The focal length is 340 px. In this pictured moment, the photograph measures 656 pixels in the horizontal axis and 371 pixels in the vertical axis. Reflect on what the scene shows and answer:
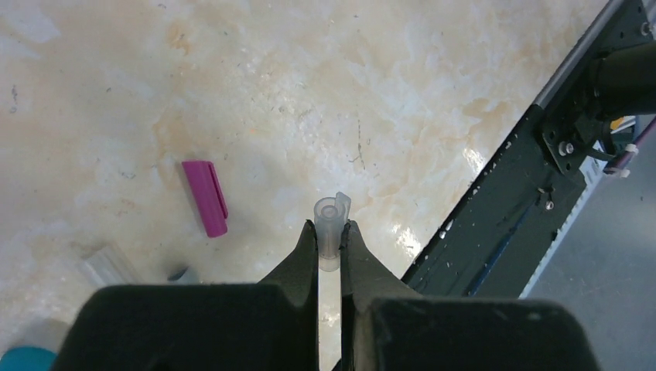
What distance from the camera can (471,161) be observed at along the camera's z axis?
0.267m

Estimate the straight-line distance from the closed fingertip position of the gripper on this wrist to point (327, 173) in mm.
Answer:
67

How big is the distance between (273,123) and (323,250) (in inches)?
3.50

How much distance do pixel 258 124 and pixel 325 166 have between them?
4.8 cm

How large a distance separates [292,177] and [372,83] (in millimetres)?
82

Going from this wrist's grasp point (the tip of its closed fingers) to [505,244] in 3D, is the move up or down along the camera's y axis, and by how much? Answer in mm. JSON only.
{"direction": "down", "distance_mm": 32}

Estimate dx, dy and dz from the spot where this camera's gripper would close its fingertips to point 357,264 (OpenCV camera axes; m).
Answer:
(0.007, 0.004, -0.053)

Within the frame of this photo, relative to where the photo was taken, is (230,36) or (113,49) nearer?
(113,49)

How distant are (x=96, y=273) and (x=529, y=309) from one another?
18.7cm

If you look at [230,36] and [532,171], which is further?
[532,171]

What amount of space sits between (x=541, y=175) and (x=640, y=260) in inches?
9.46

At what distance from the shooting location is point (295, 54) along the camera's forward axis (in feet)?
0.632

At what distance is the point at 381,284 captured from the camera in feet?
0.264

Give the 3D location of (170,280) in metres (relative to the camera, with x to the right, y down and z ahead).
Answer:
(-0.086, 0.050, 0.175)

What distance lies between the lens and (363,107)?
0.217 metres

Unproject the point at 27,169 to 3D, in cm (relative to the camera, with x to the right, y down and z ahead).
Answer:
(-13.4, -0.7, 14.4)

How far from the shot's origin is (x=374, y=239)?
0.764 ft

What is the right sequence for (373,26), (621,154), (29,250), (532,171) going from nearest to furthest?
(29,250) < (373,26) < (532,171) < (621,154)

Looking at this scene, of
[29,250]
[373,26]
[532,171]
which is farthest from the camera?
[532,171]

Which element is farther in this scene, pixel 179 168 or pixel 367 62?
pixel 367 62

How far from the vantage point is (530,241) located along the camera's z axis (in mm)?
304

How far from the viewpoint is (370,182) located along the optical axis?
0.226 meters

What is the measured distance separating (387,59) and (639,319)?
485 mm

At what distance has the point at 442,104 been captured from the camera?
0.247 meters

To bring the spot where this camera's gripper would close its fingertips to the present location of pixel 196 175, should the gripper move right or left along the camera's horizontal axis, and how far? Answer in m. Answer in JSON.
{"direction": "left", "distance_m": 0.068}

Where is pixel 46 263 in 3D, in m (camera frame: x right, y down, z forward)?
(-0.132, 0.036, 0.151)

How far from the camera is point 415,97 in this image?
23.4 centimetres
